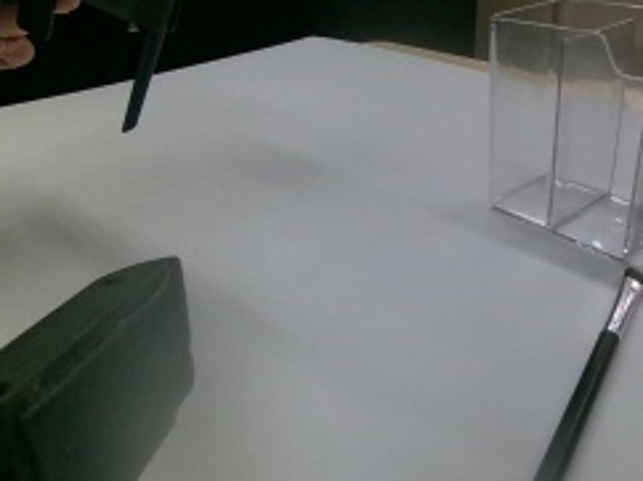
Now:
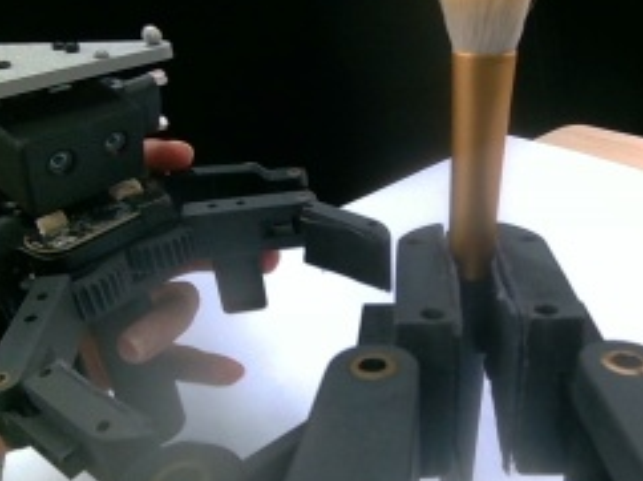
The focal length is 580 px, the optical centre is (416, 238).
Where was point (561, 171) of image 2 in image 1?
[358, 57]
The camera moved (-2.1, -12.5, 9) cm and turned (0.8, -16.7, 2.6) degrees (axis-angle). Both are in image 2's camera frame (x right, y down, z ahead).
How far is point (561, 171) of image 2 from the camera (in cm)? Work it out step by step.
In image 1: (358, 57)
Lens distortion: small
With the camera's turn undone = (358, 57) rotated by (-0.8, 16.7, -2.6) degrees = (520, 63)
Parallax in y = 63 − 171 = -108 px
Pixels from centre = 63 − 238 = -175 px
Depth = (focal length × move down − pixels from centre × move ahead) ÷ parallax = (580 × (-12.5) − (-175) × 9) ÷ (-108) = (-7250 − (-1575)) ÷ (-108) = -5675 ÷ (-108) = 52.5 cm
